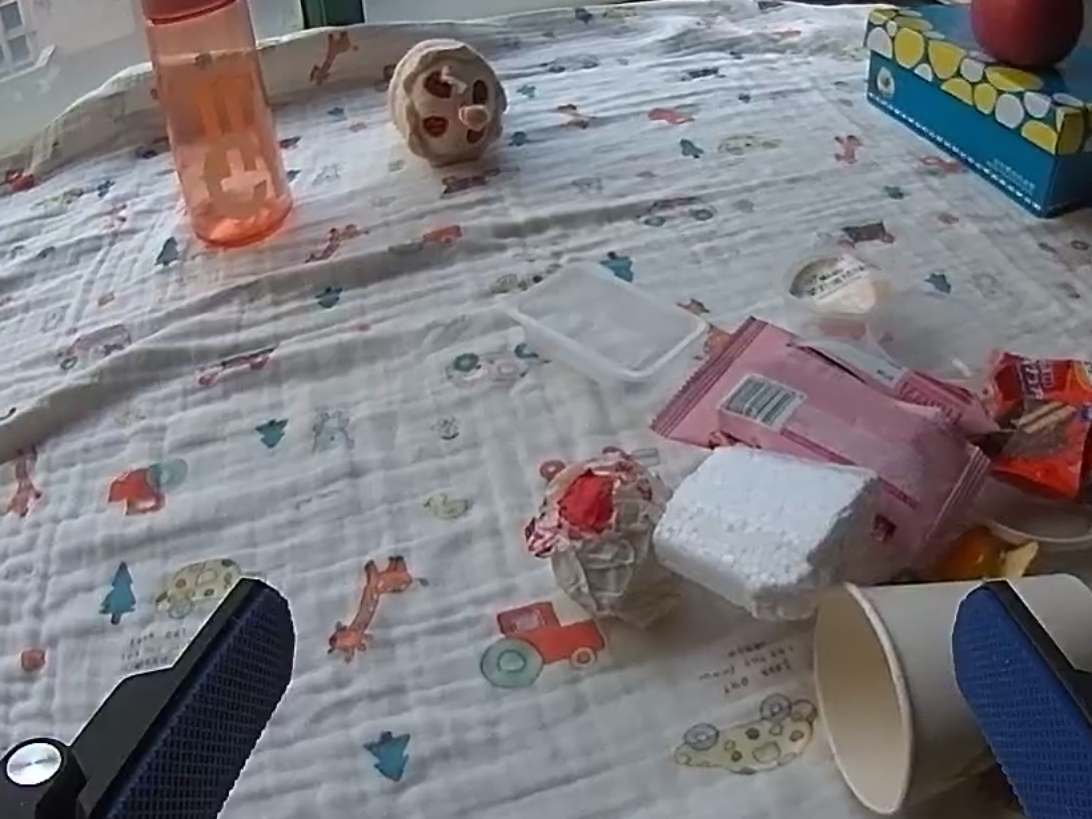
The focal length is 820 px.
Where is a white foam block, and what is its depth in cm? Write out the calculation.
Pixel: (766, 528)
Endpoints: (723, 599), (799, 459)
Size in pixels = sqrt((799 - 723)**2 + (599 - 459)**2) = 159 px
Real size ~ 5.3 cm
Depth = focal length * real size / size in pixels = 820 * 5.3 / 159 = 27.3 cm
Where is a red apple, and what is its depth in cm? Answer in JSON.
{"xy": [1023, 9], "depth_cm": 49.1}
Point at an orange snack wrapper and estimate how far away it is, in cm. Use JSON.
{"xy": [1066, 414], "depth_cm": 31.4}
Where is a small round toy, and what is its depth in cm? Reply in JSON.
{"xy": [446, 103], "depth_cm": 53.4}
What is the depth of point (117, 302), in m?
0.453
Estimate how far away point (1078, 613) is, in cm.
22.4
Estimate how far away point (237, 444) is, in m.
0.365
